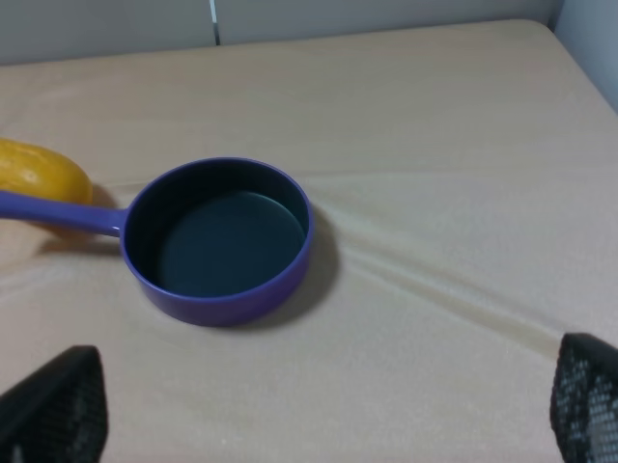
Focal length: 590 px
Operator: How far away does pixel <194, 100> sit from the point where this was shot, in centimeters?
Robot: 61.1 centimeters
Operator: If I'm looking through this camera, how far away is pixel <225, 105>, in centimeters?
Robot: 60.6 centimeters
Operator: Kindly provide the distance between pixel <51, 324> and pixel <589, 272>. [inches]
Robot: 16.2 inches
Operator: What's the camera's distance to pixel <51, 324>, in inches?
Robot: 17.1 inches
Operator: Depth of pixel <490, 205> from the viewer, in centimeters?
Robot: 51.4 centimeters
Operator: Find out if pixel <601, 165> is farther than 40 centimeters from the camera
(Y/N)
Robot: Y
